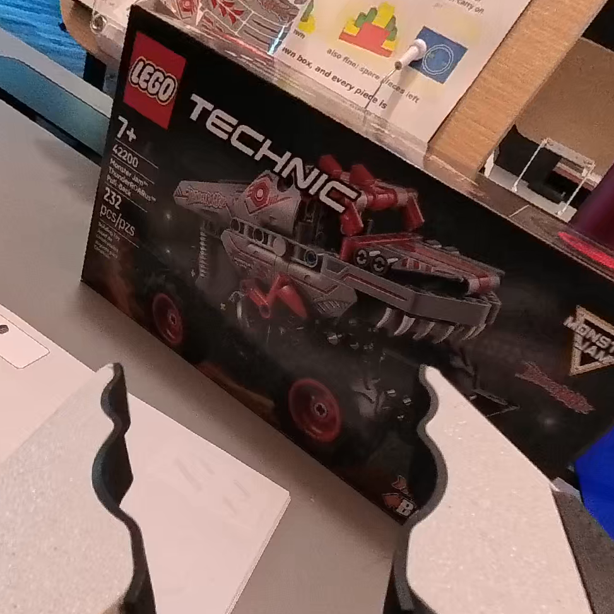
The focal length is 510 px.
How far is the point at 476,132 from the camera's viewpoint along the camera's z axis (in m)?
0.333

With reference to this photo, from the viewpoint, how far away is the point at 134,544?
7.0cm

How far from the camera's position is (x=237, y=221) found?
9.68 inches

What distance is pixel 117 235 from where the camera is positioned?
28.2cm

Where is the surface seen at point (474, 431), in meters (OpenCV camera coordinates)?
(0.033, 0.026, 0.102)

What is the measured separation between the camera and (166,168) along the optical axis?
0.846 feet

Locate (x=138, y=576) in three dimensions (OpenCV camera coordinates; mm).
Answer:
(-24, 39, 64)

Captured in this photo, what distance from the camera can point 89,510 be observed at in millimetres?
75

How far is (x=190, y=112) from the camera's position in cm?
24.6

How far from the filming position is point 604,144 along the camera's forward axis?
1.471 meters

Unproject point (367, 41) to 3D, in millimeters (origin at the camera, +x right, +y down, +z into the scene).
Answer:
(33, -154, 358)

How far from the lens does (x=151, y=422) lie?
0.226 m
